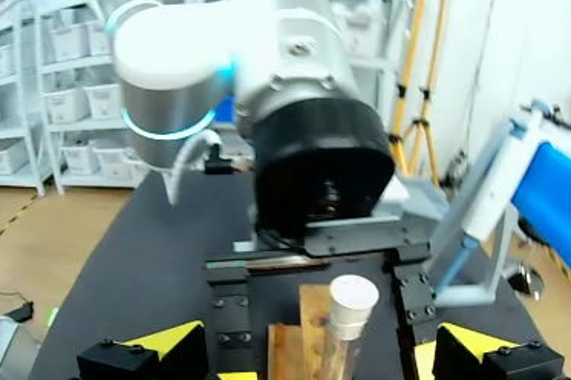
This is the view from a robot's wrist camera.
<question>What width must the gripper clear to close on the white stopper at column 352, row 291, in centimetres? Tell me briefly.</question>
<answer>Around 1.9 cm, I'd say.</answer>
